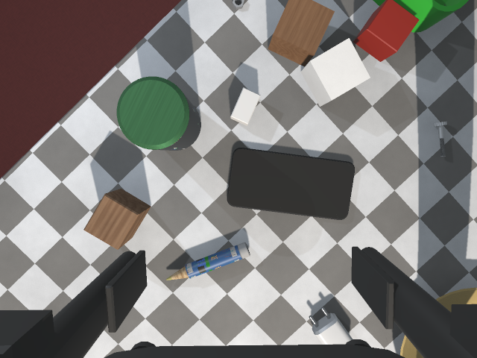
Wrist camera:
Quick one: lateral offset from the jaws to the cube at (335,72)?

10 centimeters right.

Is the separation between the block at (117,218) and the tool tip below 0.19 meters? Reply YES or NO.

NO.

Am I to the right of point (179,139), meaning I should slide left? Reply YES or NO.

YES.

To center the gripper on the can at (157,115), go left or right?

Left.

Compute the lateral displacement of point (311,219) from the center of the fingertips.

9 centimeters right.

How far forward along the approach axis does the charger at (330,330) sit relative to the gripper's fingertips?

About 27 centimeters.

